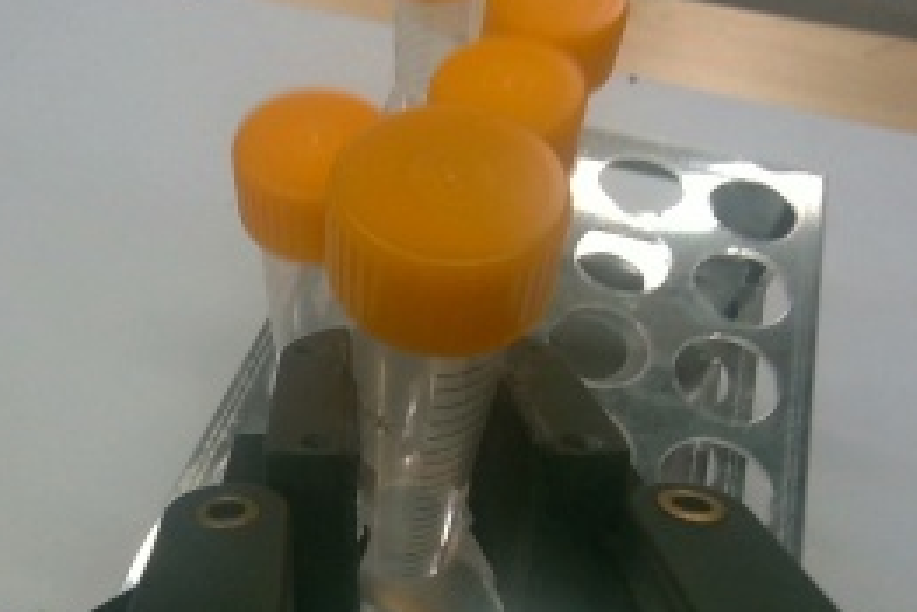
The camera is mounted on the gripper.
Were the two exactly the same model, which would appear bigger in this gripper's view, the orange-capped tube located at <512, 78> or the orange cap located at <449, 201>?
The orange cap
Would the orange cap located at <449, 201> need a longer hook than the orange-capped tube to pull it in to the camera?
No
